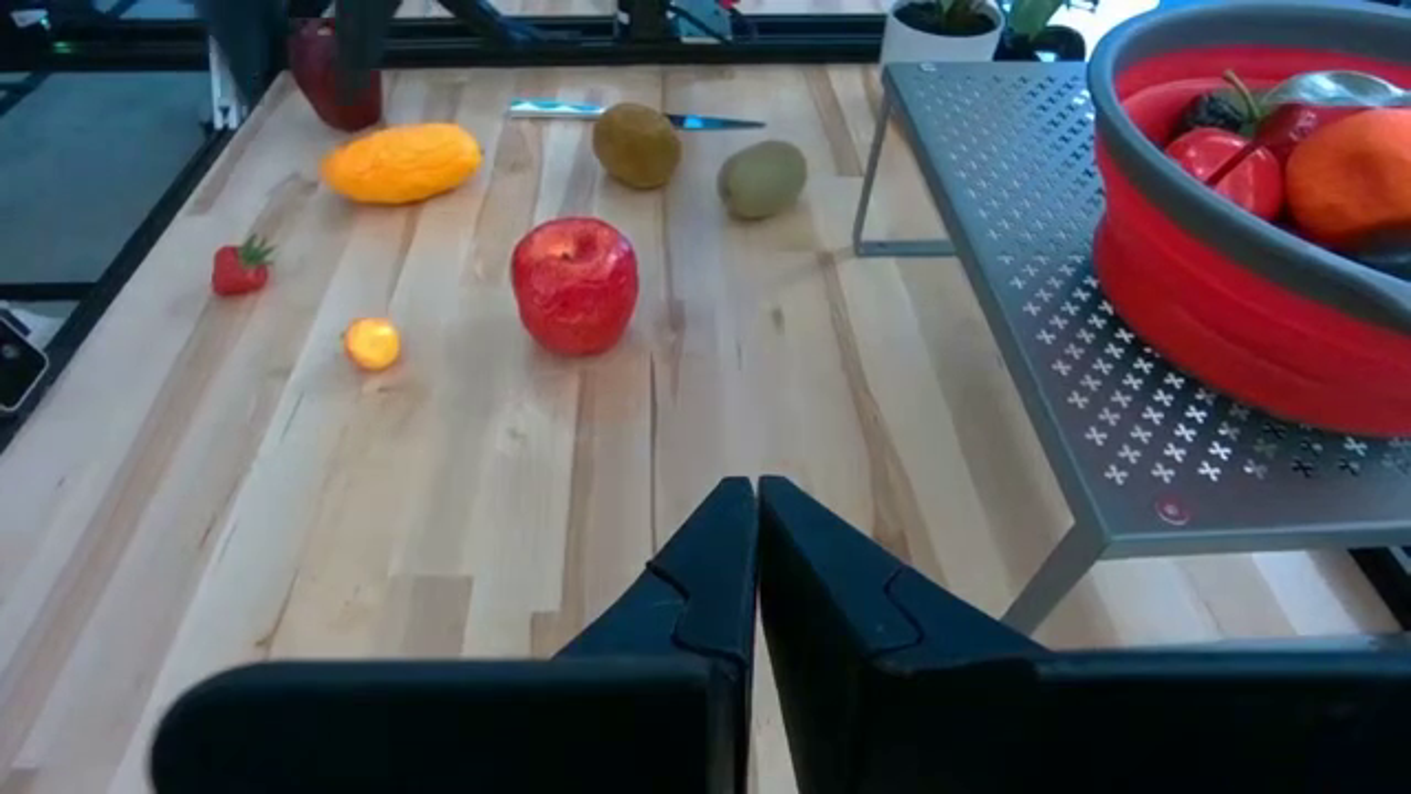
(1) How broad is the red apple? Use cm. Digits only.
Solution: 7.0
